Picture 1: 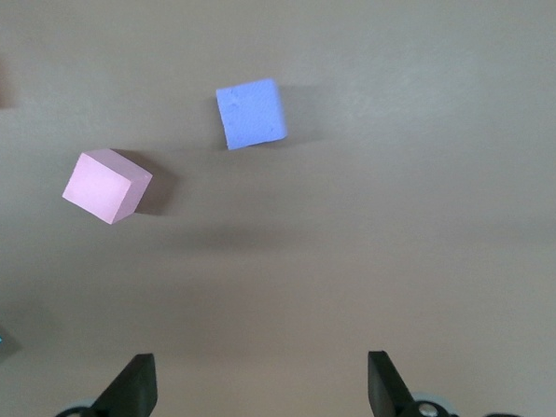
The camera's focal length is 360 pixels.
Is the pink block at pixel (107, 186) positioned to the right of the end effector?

No

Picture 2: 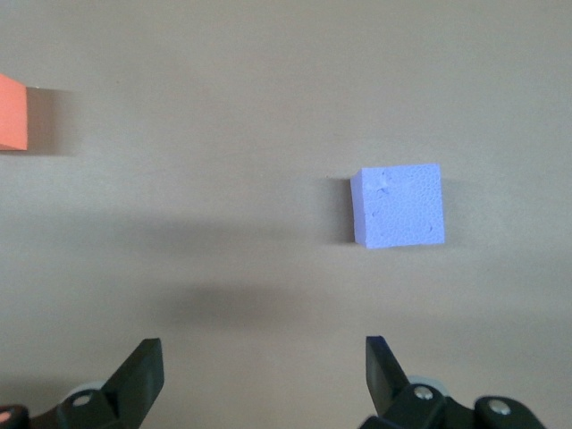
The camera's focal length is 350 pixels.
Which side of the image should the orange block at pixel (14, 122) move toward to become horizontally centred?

Right

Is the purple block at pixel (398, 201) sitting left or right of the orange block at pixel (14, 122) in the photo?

Right

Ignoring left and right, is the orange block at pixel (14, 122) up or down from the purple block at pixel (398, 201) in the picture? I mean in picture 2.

Up

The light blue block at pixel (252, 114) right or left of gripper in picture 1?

Left

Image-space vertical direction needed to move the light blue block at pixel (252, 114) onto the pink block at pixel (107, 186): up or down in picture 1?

Down

